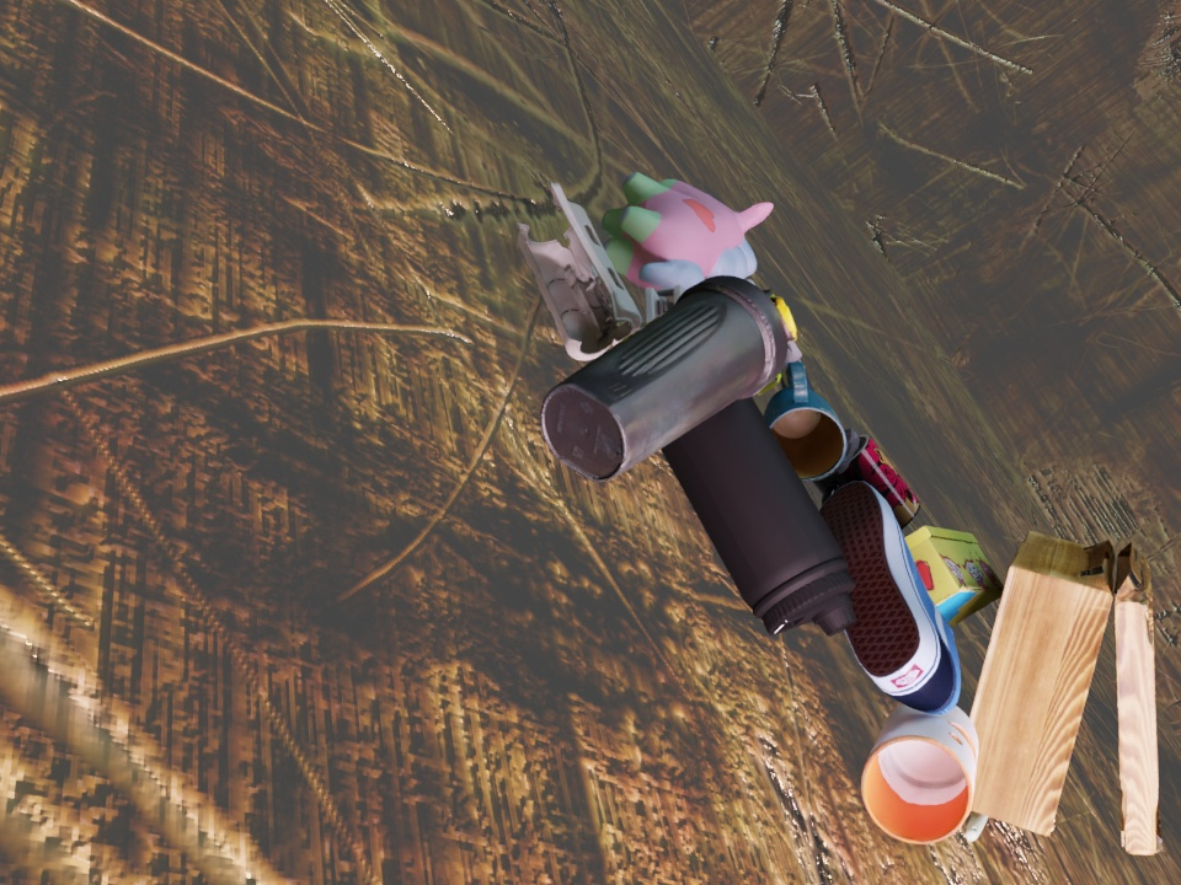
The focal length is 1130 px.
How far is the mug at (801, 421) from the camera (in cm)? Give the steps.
Edge pixels: (786, 366), (845, 466)
Physical size across the line of sight ≈ 12.2 cm
Size in pixels = sqrt((845 - 786)^2 + (466 - 366)^2) = 116 px
Depth = focal length * physical size / size in pixels = 1130 * 12.2 / 116 = 118.8 cm
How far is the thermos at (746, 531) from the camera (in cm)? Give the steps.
Edge pixels: (707, 419), (829, 635)
Physical size across the line of sight ≈ 19.6 cm
Size in pixels = sqrt((829 - 707)^2 + (635 - 419)^2) = 248 px
Depth = focal length * physical size / size in pixels = 1130 * 19.6 / 248 = 89.3 cm
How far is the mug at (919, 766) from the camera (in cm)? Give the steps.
Edge pixels: (918, 711), (918, 844)
Physical size across the line of sight ≈ 10.4 cm
Size in pixels = 844 - 711 = 133 px
Depth = focal length * physical size / size in pixels = 1130 * 10.4 / 133 = 88.4 cm
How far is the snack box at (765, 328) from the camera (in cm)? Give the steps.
Edge pixels: (717, 277), (757, 395)
Physical size across the line of sight ≈ 14.3 cm
Size in pixels = sqrt((757 - 717)^2 + (395 - 277)^2) = 125 px
Depth = focal length * physical size / size in pixels = 1130 * 14.3 / 125 = 129.3 cm
